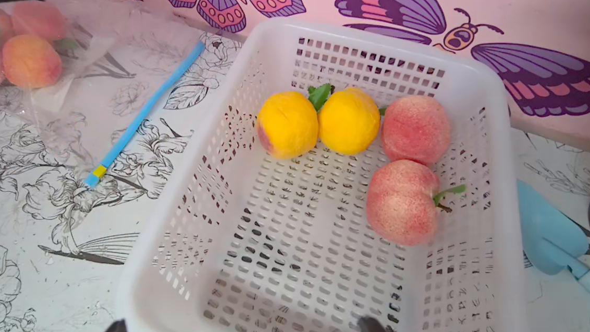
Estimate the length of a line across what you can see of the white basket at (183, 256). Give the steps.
Real size ≈ 28.6 cm
Edge pixels: (138, 239), (519, 239)
Size in pixels = 519 − 138 = 381 px
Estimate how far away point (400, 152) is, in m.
0.38
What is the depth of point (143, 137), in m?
0.46
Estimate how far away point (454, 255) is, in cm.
31.2
